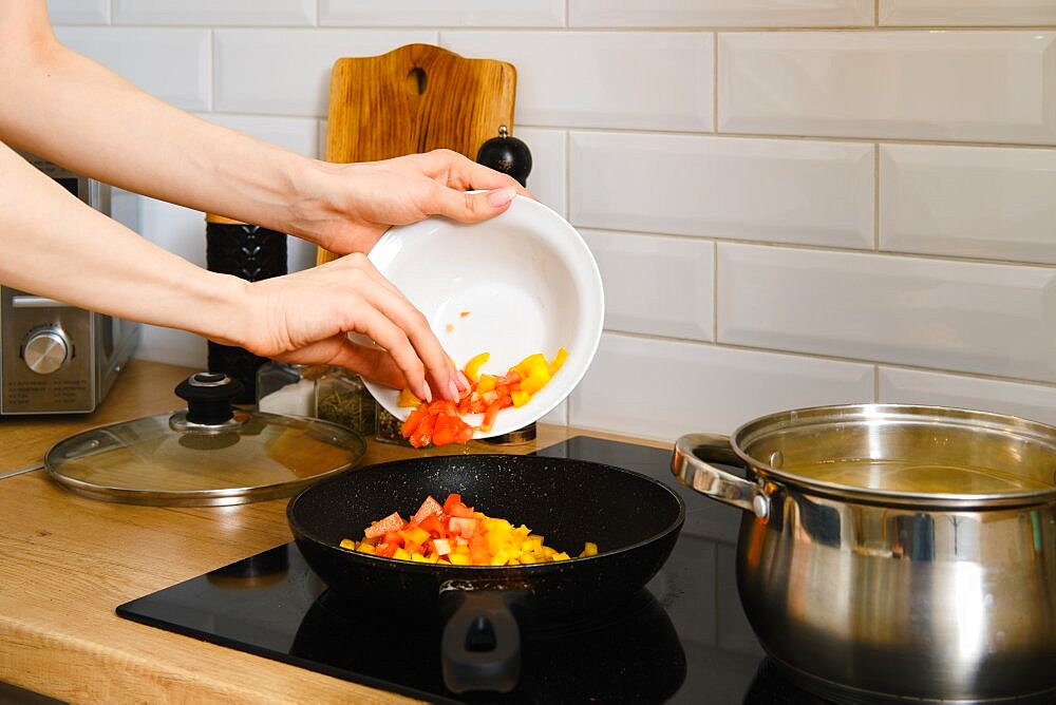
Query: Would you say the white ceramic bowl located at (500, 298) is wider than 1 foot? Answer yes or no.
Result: No
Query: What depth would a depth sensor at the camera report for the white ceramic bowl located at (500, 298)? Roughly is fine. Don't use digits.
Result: Four feet
